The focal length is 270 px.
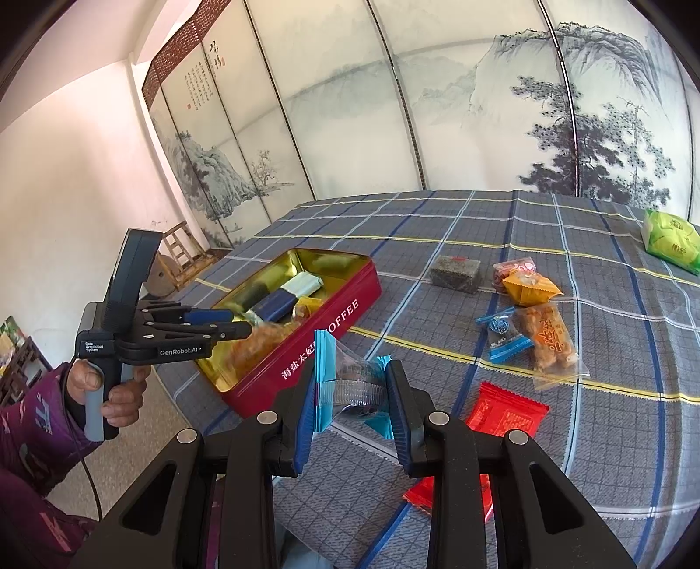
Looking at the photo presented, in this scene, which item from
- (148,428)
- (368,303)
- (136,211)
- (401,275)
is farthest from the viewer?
(136,211)

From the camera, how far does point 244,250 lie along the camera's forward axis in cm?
68.9

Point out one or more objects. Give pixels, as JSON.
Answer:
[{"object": "blue-ended clear candy wrapper", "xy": [350, 385]}]

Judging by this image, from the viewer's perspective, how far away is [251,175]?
1310 mm

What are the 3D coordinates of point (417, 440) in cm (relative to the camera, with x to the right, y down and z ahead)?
(2.0, 4.3, 7.1)

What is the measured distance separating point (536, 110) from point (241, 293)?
80.6 cm

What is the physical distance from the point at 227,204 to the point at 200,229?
85.4cm

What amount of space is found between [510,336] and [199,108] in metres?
1.792

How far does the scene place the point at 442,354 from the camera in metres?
0.243

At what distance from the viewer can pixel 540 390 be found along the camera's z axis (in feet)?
0.574

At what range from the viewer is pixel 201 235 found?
2.182 metres

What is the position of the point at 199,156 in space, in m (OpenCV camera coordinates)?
(-0.980, -0.909, 1.363)

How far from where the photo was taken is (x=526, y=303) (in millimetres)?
238

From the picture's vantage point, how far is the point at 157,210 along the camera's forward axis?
7.848ft

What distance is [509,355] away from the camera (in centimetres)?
20.5

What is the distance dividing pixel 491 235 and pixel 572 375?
281 millimetres

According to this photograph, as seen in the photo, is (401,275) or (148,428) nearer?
(401,275)

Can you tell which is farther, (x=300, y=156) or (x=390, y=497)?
(x=300, y=156)
